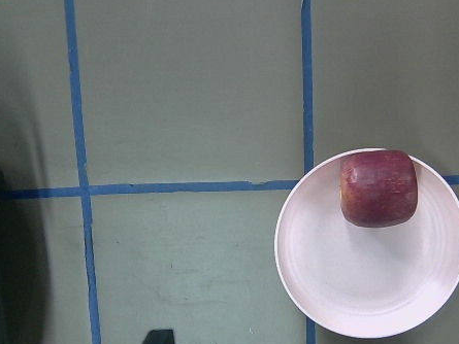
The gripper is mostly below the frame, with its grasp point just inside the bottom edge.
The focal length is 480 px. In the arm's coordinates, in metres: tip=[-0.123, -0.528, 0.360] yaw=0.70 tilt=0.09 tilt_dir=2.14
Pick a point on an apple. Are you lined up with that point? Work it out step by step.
Apple: pixel (378, 179)
Where the gripper would land: (300, 222)
Gap right in the image ≈ 0.070 m
Gap up in the image ≈ 0.044 m
Image right, in the arm's axes = (cos(yaw), sin(yaw)) = (cos(0.70), sin(0.70)) = (0.765, 0.644)
Image up, in the arm's axes = (-sin(yaw), cos(yaw)) = (-0.644, 0.765)
Move = gap right * image right + gap up * image up = 0.070 * (0.765, 0.644) + 0.044 * (-0.644, 0.765) = (0.025, 0.079) m
Goal = tip + move = (-0.123, -0.528) + (0.025, 0.079) = (-0.098, -0.449) m
Distance to move = sqrt(0.025^2 + 0.079^2) = 0.083 m
Lined up (within 0.02 m)? 0.083 >= 0.02, so no
